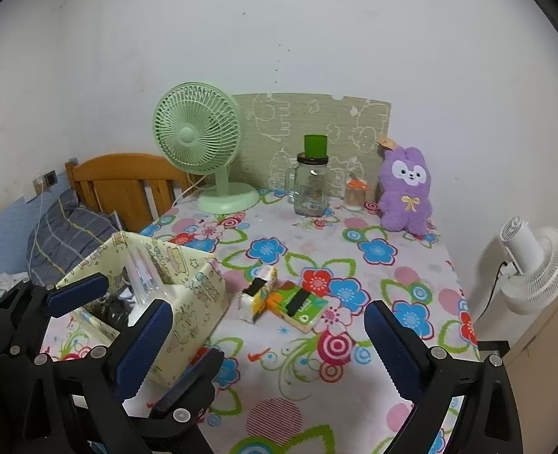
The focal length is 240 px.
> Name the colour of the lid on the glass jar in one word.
Green
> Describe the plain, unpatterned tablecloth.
The tablecloth isn't plain; it is covered in a colourful flower pattern.
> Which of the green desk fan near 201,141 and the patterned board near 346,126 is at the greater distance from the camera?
the patterned board
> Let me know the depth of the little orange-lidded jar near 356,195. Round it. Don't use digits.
twenty-two inches
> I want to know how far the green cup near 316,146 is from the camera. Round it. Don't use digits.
nineteen inches
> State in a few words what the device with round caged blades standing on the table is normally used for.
Blowing air to cool people
